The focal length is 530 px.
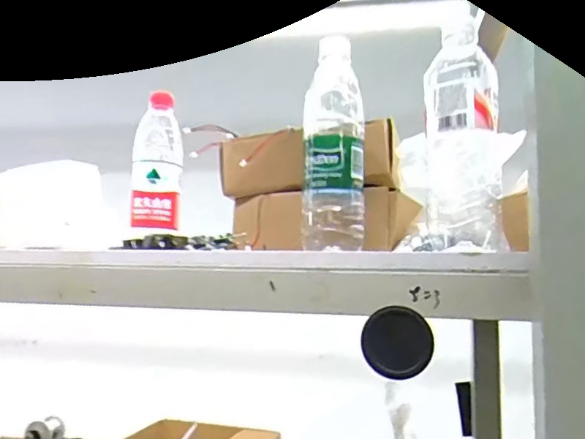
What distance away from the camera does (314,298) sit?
0.492m

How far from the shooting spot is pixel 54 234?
62.2 cm

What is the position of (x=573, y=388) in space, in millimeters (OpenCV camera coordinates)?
(250, 150, 468)

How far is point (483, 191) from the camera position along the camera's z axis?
495 millimetres

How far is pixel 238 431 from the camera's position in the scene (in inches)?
92.76

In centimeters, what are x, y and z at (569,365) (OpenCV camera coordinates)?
(24.3, 12.8, 46.2)

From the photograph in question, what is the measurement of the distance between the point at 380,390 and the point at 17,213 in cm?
235.5

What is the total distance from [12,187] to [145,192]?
15.9cm

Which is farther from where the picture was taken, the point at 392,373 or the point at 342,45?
the point at 342,45

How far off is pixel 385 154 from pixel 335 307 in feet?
0.690

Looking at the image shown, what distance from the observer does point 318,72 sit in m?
0.572

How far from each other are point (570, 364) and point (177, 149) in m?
0.537

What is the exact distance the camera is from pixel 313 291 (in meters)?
0.493

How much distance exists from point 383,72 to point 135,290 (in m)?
0.615

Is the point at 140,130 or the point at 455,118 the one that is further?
the point at 140,130

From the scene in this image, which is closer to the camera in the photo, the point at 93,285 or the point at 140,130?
the point at 93,285

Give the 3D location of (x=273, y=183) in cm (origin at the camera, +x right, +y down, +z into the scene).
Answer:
(-2.3, -4.4, 63.8)

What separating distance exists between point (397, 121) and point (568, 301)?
0.545m

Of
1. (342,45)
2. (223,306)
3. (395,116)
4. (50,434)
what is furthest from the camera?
(50,434)

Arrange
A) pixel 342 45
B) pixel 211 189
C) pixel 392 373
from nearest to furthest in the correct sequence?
1. pixel 392 373
2. pixel 342 45
3. pixel 211 189

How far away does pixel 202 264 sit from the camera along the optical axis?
1.719 ft

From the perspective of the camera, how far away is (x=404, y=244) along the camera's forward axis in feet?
1.821

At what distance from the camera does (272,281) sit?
0.497m
